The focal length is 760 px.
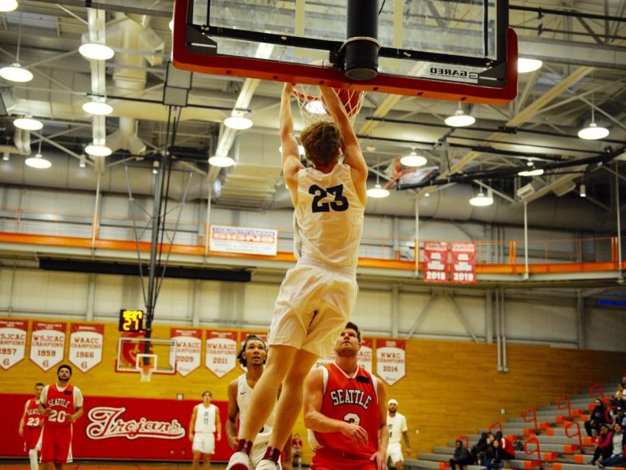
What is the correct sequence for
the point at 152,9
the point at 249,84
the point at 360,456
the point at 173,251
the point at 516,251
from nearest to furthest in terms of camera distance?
the point at 360,456 → the point at 152,9 → the point at 249,84 → the point at 173,251 → the point at 516,251

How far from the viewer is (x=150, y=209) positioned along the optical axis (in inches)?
1099

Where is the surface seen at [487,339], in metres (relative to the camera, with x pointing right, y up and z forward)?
(6.69, -4.03, 29.22)

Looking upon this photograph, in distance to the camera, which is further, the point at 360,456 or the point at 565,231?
the point at 565,231

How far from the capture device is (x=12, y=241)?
78.9 feet

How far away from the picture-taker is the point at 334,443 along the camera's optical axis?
17.7 ft

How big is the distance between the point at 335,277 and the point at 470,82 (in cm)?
148

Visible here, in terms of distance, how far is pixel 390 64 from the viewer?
4521 mm

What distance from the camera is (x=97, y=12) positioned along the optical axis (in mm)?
14816

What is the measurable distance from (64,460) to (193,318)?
55.4ft

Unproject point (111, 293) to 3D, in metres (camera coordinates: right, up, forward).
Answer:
(-7.15, -2.08, 26.81)

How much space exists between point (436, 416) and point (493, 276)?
5.28 metres

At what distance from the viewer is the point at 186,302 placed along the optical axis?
27.3 m

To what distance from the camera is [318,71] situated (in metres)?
4.38

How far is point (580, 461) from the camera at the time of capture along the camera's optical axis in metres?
19.4

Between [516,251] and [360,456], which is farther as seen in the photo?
[516,251]

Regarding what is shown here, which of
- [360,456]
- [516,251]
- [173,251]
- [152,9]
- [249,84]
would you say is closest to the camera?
[360,456]

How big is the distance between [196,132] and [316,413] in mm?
22454

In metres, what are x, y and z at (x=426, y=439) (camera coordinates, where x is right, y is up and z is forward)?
(3.84, -6.95, 25.82)

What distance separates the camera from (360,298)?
2833cm

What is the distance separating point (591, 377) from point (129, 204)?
59.9ft

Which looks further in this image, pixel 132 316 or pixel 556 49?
pixel 132 316

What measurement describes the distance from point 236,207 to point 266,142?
6307 mm
